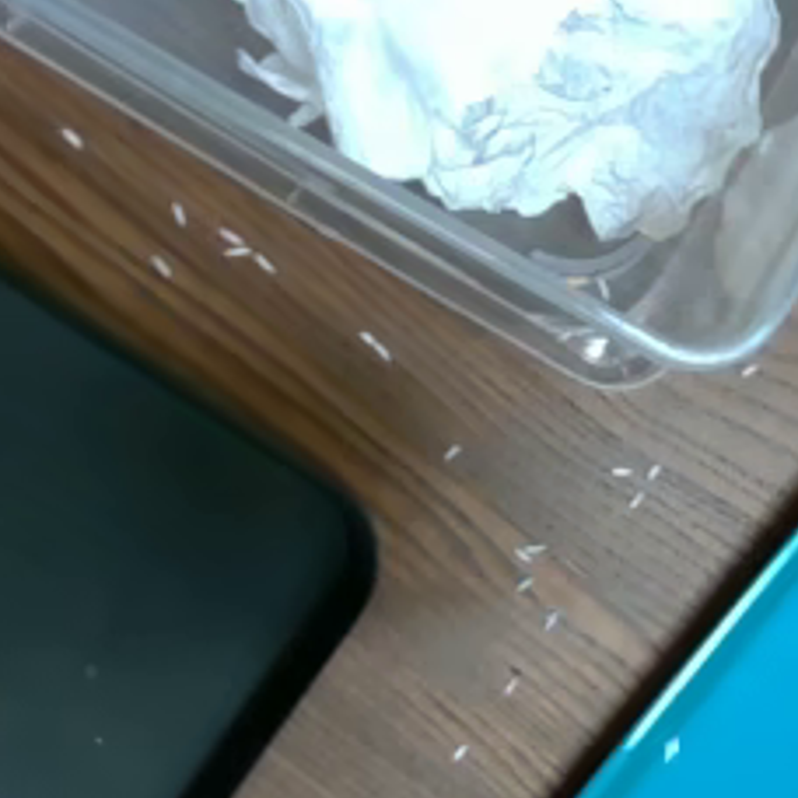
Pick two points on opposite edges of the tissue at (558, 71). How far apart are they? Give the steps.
Physical size ≈ 13.9 cm
Endpoints: (250, 71), (757, 71)
Size in the image = 757 - 250 = 507 px
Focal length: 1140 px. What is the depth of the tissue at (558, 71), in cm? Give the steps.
Distance = focal length × physical size / size in the image = 1140 × 13.9 / 507 = 31.3 cm
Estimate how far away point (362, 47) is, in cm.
26.6
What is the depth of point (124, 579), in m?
0.326
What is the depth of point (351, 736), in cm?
34.4
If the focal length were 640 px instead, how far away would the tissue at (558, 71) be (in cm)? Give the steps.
Distance = focal length × physical size / size in the image = 640 × 13.9 / 507 = 17.5 cm
